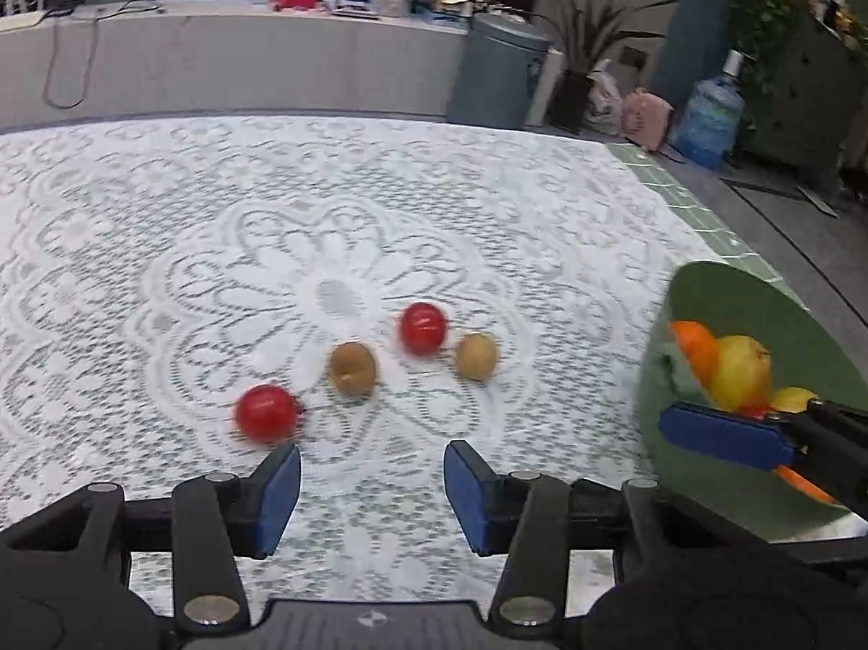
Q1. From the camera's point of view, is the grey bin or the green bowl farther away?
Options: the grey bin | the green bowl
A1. the grey bin

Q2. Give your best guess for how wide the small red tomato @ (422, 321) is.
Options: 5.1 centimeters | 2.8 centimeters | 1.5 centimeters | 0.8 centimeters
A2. 2.8 centimeters

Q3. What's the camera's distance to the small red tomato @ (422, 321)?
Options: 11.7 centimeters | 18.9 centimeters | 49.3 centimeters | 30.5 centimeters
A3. 30.5 centimeters

